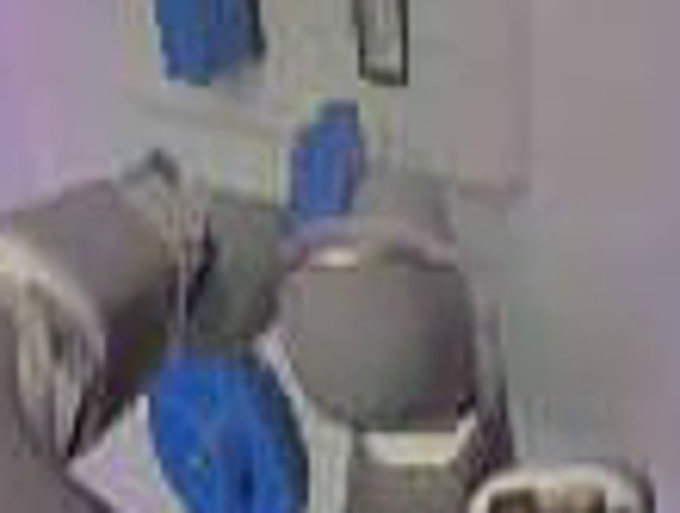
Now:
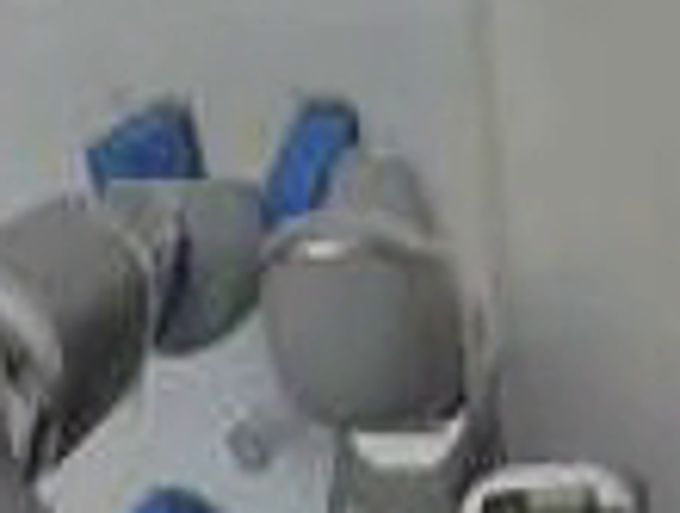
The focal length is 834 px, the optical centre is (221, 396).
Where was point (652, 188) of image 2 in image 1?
[665, 39]
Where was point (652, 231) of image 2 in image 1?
[663, 80]
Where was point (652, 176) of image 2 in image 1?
[666, 27]
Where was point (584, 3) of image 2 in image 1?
out of view
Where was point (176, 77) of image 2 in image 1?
out of view
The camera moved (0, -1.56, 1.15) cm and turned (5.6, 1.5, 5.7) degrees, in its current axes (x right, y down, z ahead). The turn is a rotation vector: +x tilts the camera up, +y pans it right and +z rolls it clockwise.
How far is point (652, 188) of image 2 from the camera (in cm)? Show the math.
In image 1: (665, 39)
Lens distortion: too large to triangulate
Depth by eye ≈ 10.9 cm
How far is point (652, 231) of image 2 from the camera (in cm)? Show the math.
In image 1: (663, 80)
Lens distortion: too large to triangulate
Depth by eye ≈ 11.2 cm
